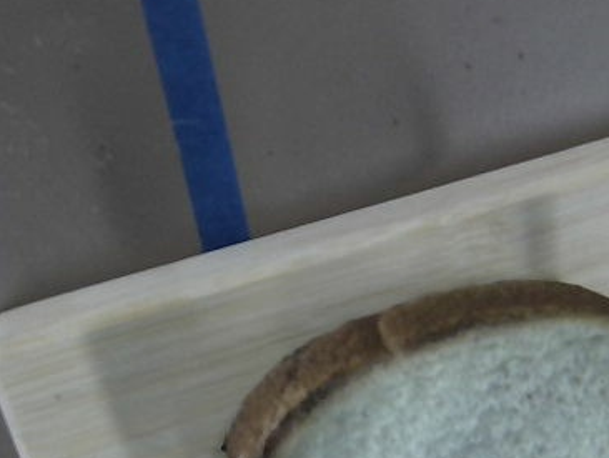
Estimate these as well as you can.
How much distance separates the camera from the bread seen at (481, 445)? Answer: About 15.2 cm
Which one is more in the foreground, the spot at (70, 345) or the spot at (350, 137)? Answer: The spot at (70, 345)
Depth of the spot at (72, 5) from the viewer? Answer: About 13.2 cm
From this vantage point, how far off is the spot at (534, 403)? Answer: About 15.2 cm
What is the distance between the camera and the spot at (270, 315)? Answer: About 14.3 cm
